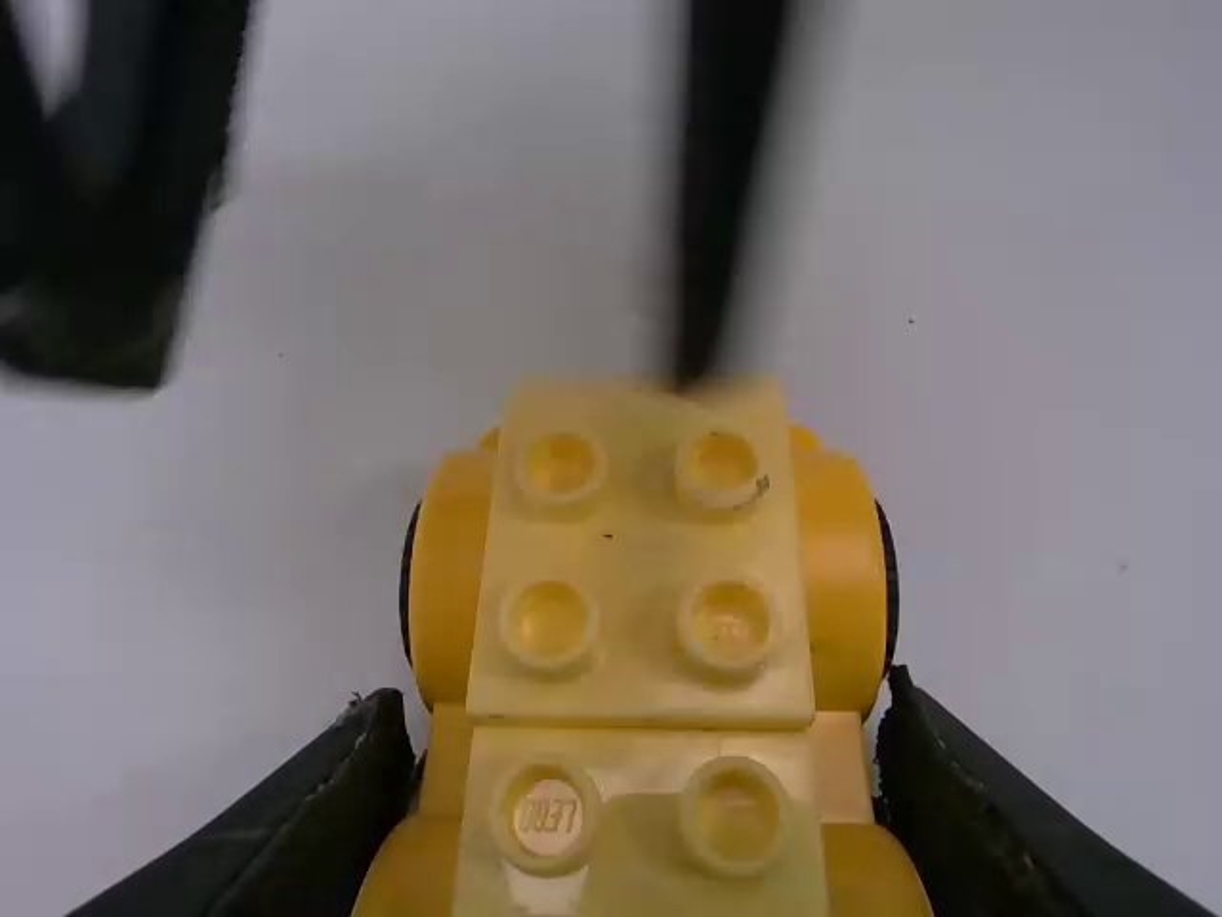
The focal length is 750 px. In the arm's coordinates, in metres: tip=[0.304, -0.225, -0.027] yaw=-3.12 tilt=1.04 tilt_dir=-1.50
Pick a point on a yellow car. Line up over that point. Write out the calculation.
Yellow car: at (638, 553)
Going straight down, the gripper lands at: (631, 736)
Gap right in the picture ≈ 0.003 m
Gap up in the picture ≈ 0.010 m
Picture right, in the arm's axes = (cos(yaw), sin(yaw)) = (cos(-3.12), sin(-3.12)) = (-1.000, -0.022)
Picture up, in the arm's axes = (-sin(yaw), cos(yaw)) = (0.022, -1.000)
Move = gap right · picture right + gap up · picture up = 0.003 · (-1.000, -0.022) + 0.010 · (0.022, -1.000) = (-0.003, -0.010) m
Target = tip + move = (0.304, -0.225) + (-0.003, -0.010) = (0.301, -0.235) m
Length of the move = √((-0.003)² + (-0.010)²) = 0.010 m
Already lined up (within 0.02 m)? 0.010 < 0.02, so yes
